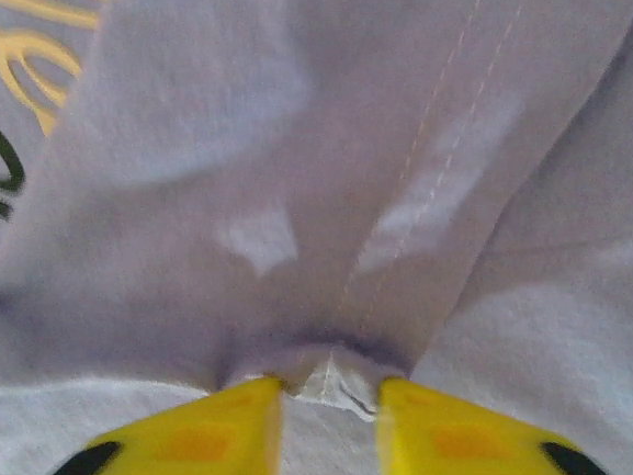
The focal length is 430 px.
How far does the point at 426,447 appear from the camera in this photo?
63 mm

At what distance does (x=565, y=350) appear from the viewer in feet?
0.30

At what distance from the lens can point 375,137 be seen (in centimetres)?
8.2

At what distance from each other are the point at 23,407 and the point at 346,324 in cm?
10.7

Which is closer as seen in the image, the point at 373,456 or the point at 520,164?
the point at 520,164

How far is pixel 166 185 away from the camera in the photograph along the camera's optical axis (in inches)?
3.76

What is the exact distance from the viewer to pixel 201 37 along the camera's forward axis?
0.274ft

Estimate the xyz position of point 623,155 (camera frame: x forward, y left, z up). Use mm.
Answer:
(77, -57, 15)

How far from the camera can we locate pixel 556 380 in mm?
95

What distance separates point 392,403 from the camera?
0.08 metres

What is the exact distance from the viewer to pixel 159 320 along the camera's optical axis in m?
0.10

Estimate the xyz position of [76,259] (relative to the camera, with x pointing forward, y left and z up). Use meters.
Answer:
(0.106, 0.059, -0.005)

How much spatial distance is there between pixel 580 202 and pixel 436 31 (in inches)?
1.69

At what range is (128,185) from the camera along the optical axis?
9.8 cm

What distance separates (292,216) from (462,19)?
0.05 meters

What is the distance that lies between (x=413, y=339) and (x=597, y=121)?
2.16 inches

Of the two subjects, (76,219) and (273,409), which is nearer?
(273,409)

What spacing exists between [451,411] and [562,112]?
5.8 centimetres

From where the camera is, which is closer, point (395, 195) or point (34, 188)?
point (395, 195)

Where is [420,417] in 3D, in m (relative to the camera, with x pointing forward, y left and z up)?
(0.072, -0.018, -0.030)

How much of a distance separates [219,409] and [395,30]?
0.242 ft
